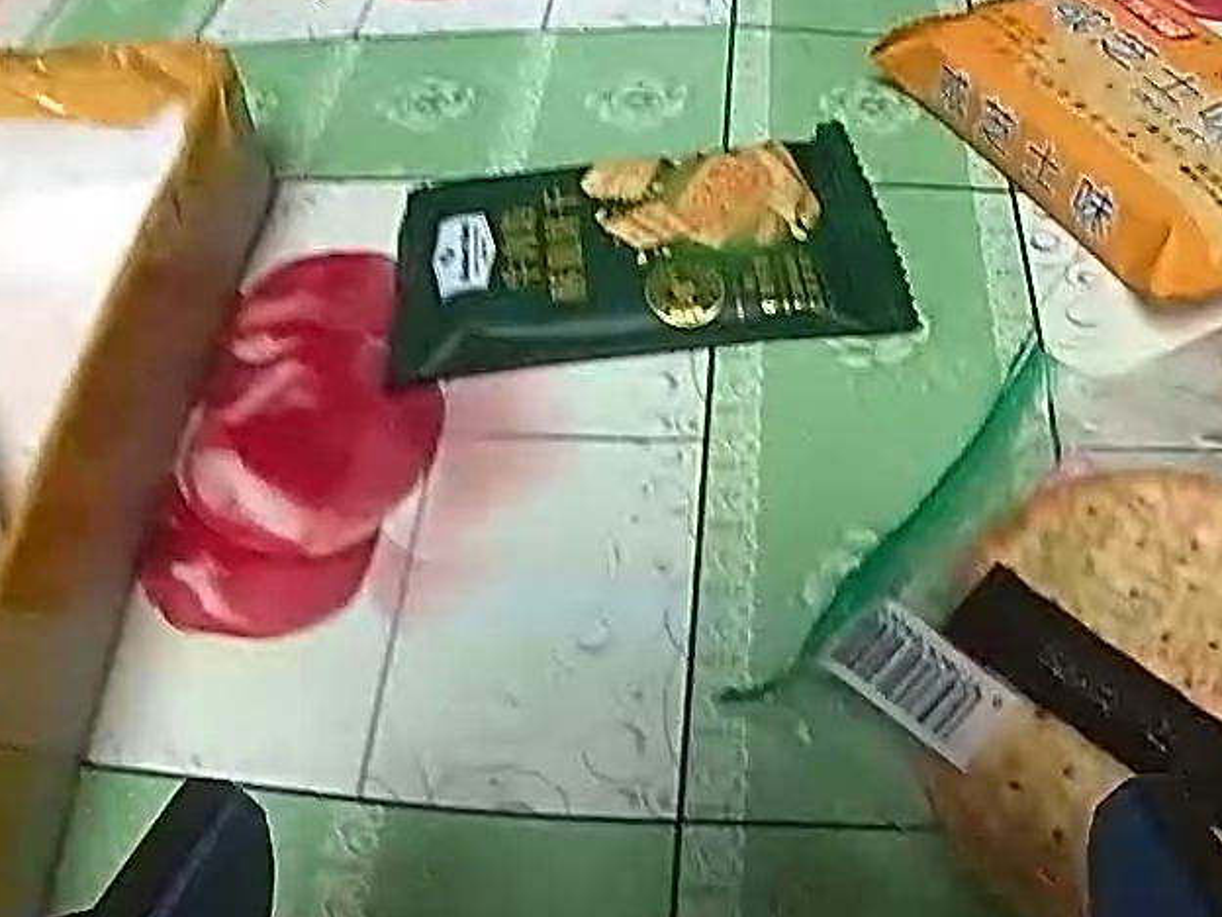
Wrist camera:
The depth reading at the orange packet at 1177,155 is 21.3 cm.
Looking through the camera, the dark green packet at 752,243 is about 21.4 cm away.
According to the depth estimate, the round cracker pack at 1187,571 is 16.2 cm from the camera.
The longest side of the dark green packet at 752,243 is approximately 9.1 cm.
